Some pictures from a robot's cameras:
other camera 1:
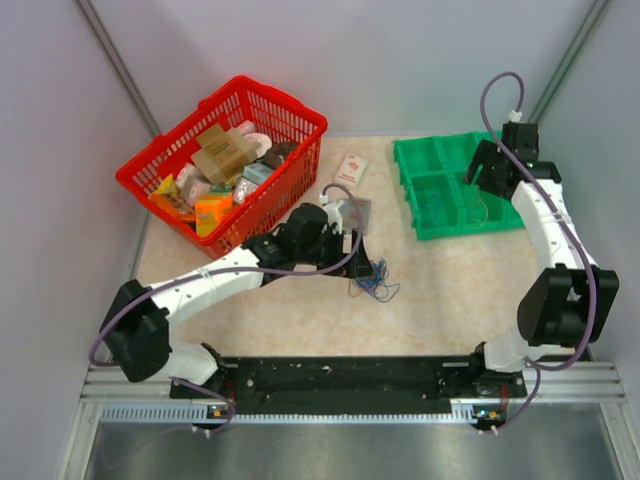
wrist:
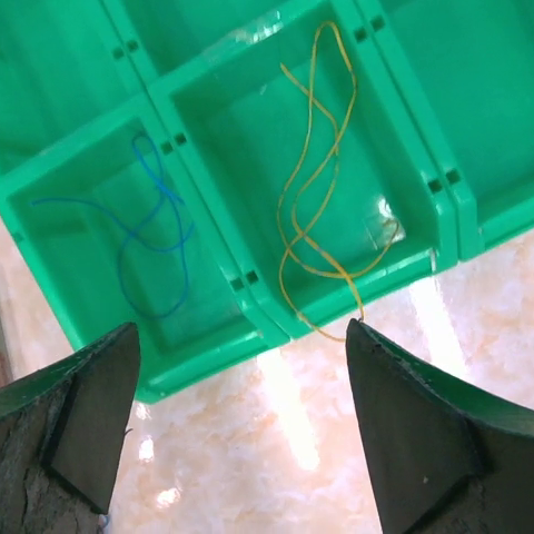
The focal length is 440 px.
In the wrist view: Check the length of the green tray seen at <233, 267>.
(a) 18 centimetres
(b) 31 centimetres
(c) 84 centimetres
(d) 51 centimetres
(a) 18 centimetres
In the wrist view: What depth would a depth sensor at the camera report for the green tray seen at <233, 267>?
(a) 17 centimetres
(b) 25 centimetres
(b) 25 centimetres
